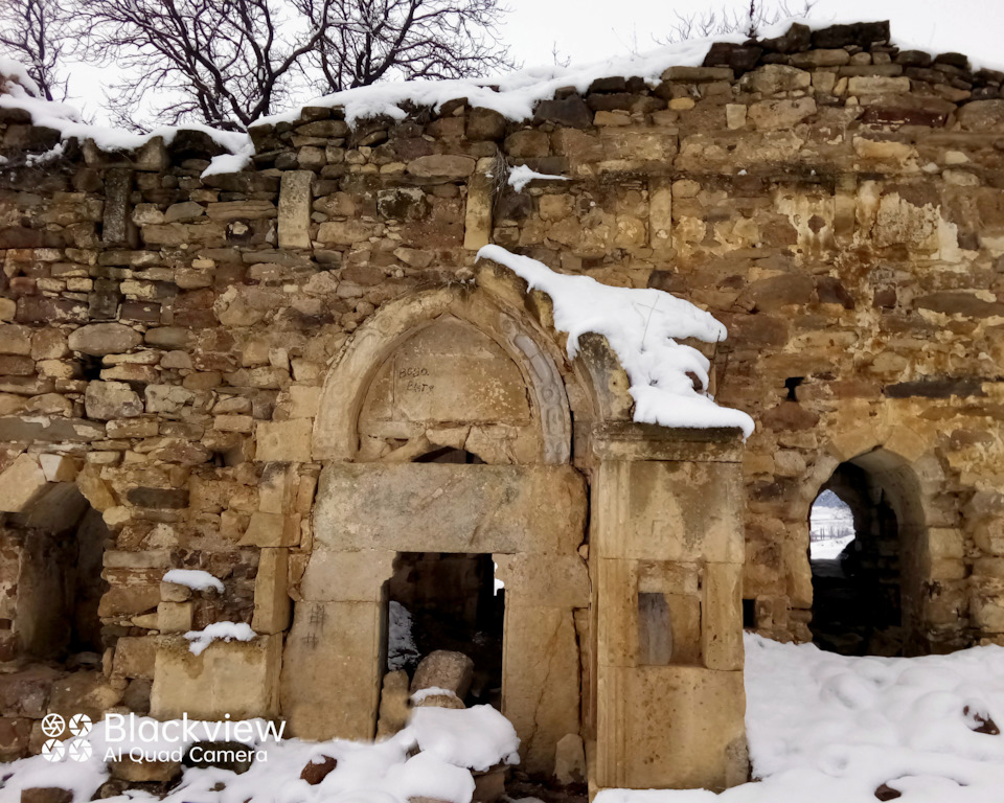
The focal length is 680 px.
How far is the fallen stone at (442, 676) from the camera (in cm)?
405.5
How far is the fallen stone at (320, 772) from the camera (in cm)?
353.3
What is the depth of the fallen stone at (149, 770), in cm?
368.2
